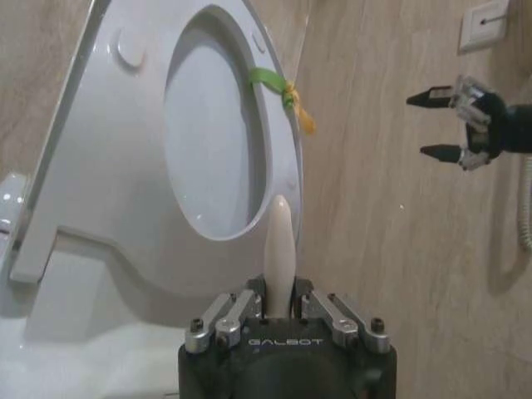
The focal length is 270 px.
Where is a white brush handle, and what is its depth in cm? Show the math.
Position in the image: (281, 253)
Edges: (264, 256), (295, 256)
Apparent size = 295 - 264 = 31 px
Real size: about 2.1 cm
Distance = focal length * real size / apparent size = 270 * 2.1 / 31 = 18.3 cm
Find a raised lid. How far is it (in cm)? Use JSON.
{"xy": [108, 158], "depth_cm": 28.7}
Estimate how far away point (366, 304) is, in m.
0.71
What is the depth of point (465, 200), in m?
0.61
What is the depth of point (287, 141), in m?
0.53
